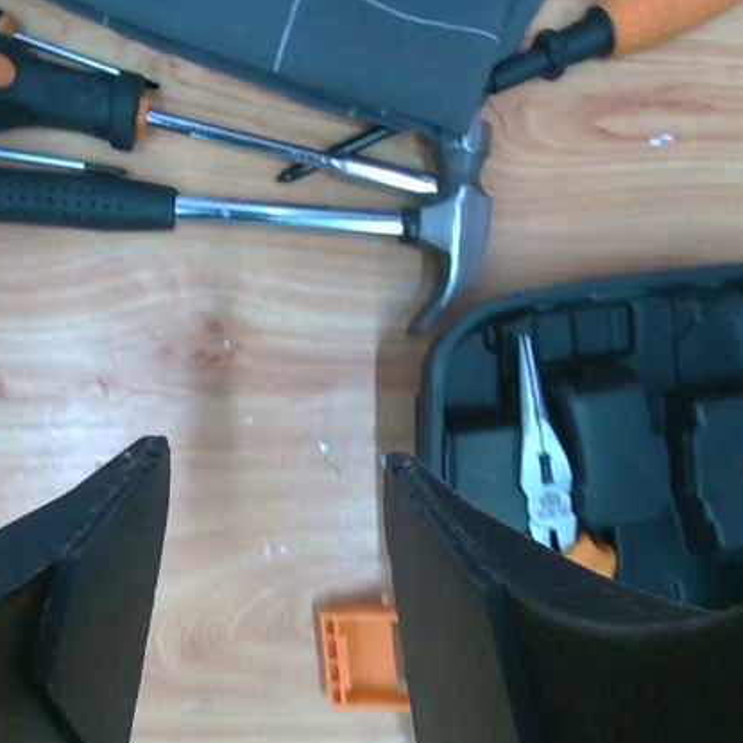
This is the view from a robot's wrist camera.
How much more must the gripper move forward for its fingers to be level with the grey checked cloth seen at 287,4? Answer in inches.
5.7
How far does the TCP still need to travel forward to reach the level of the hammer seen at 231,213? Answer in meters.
0.111
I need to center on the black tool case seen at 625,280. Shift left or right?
right
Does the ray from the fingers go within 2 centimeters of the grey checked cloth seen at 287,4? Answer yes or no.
no
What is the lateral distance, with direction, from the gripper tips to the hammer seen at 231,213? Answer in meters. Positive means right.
-0.017
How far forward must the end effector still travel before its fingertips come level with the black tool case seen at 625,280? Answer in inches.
3.5
